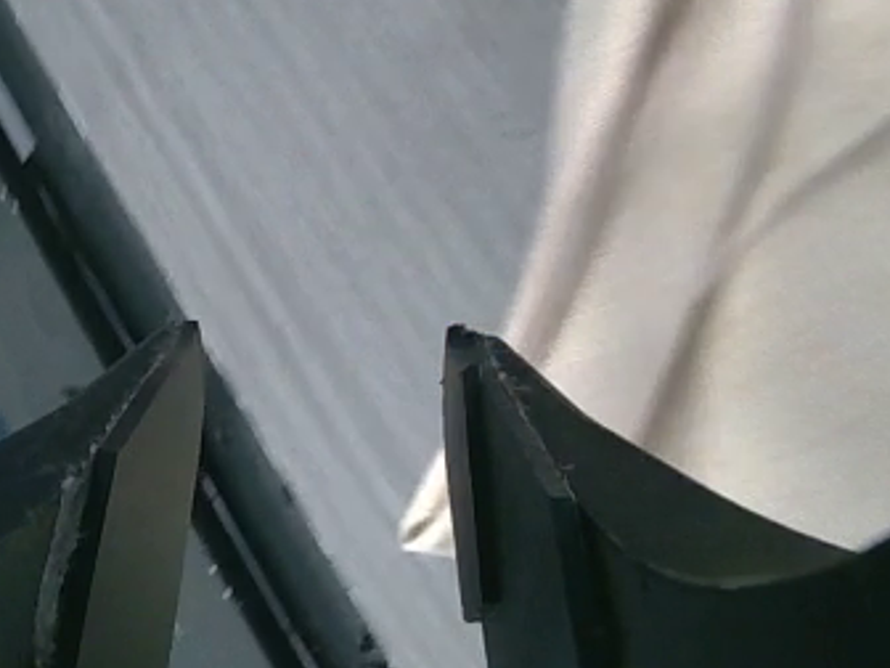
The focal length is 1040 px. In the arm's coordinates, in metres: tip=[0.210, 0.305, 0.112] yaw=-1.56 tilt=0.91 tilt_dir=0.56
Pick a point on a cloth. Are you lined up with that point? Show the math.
Cloth: pixel (859, 255)
Spot straight below the gripper: (572, 271)
Gap right in the picture ≈ 0.057 m
Gap up in the picture ≈ 0.008 m
Picture right, in the arm's axes = (cos(yaw), sin(yaw)) = (cos(-1.56), sin(-1.56)) = (0.011, -1.000)
Picture up, in the arm's axes = (-sin(yaw), cos(yaw)) = (1.000, 0.011)
Move = gap right * picture right + gap up * picture up = 0.057 * (0.011, -1.000) + 0.008 * (1.000, 0.011) = (0.009, -0.057) m
Goal = tip + move = (0.210, 0.305) + (0.009, -0.057) = (0.219, 0.248) m
Length of the move = sqrt(0.009^2 + (-0.057)^2) = 0.058 m
Lined up (within 0.02 m)? 0.058 >= 0.02, so no
